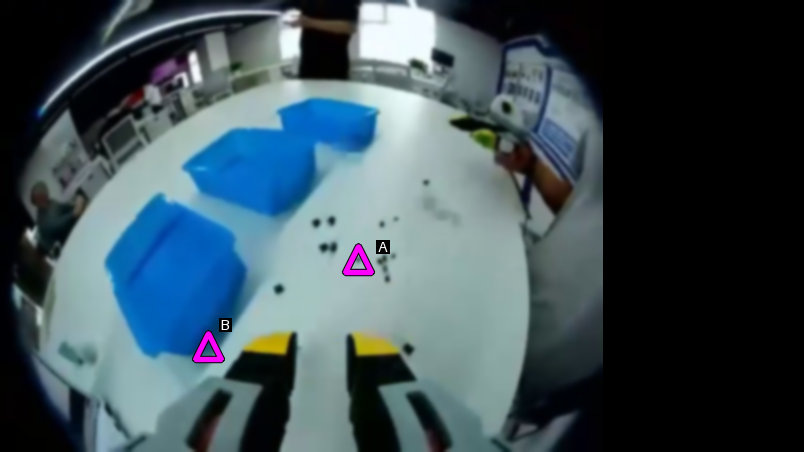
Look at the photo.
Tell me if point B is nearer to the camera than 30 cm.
Yes.

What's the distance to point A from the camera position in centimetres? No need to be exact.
Depth: 18 cm.

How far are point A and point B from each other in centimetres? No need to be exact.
Roughly 16 cm.

